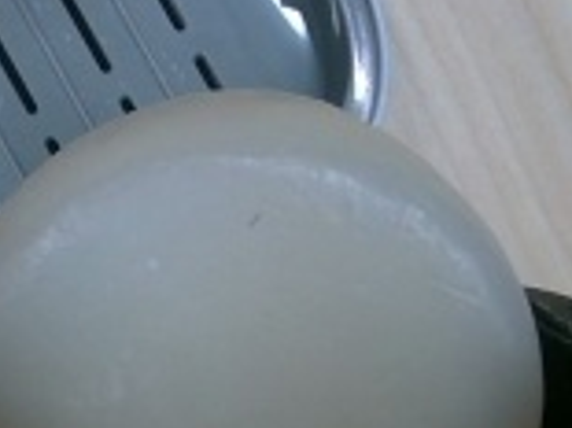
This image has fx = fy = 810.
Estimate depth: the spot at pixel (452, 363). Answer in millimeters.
81
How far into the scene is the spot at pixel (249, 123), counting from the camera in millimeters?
77
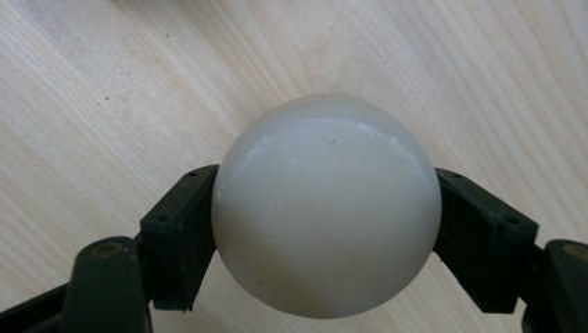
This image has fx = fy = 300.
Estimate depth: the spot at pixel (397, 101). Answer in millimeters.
159
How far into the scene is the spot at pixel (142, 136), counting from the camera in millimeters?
153
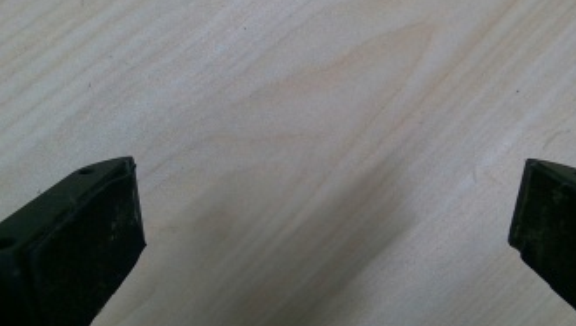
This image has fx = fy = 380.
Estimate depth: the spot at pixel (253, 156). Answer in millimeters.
127
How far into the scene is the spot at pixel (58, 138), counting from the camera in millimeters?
124
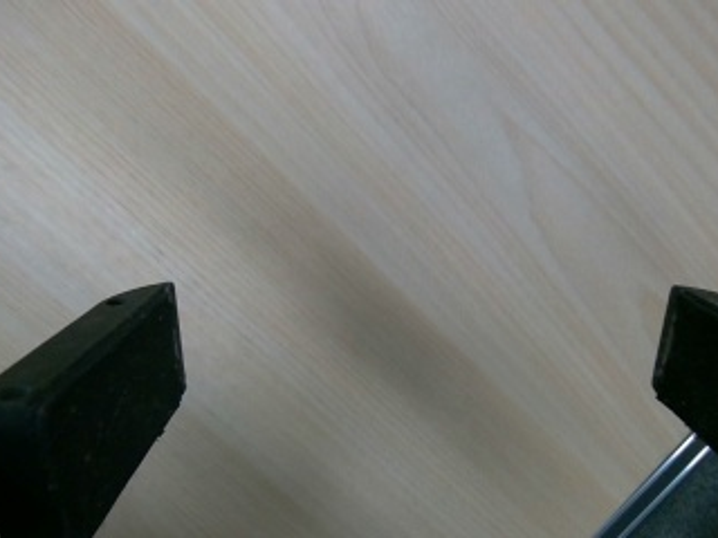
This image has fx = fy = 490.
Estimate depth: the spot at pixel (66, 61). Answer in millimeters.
156
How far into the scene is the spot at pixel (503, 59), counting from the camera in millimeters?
169
